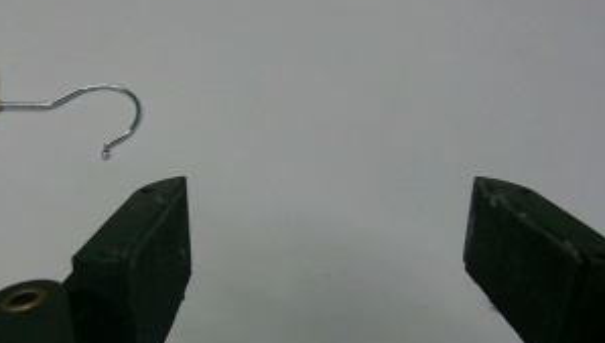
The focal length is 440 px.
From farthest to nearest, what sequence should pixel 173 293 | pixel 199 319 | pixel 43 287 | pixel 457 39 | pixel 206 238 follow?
pixel 457 39 > pixel 206 238 > pixel 199 319 > pixel 173 293 > pixel 43 287

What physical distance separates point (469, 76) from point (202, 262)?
0.199 metres

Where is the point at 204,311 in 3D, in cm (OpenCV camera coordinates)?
(-4.1, 5.8, 18.1)

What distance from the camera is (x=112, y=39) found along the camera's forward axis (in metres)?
0.274

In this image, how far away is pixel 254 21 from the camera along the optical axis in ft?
0.965

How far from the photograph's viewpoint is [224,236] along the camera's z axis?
7.95 inches

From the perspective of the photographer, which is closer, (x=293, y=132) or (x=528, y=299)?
(x=528, y=299)

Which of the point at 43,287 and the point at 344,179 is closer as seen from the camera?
the point at 43,287

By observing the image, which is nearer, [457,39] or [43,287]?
[43,287]

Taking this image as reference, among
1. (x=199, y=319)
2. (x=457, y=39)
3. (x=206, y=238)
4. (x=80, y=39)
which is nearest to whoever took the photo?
(x=199, y=319)

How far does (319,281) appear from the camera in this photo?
0.635ft

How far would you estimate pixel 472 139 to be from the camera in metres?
0.249

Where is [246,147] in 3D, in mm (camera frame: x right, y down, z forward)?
(-30, -13, 233)

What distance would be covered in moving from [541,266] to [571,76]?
10.18 inches

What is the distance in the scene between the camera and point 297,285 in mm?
192

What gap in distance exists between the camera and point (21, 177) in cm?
21.1

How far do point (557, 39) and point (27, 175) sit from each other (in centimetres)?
33.8

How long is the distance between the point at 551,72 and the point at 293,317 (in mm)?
231

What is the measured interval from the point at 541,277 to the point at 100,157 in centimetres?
20.5

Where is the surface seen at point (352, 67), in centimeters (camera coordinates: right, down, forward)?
(3.1, -6.4, 27.5)

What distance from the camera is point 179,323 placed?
6.99 inches

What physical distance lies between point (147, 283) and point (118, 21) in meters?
0.258

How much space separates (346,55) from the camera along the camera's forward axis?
0.282 m
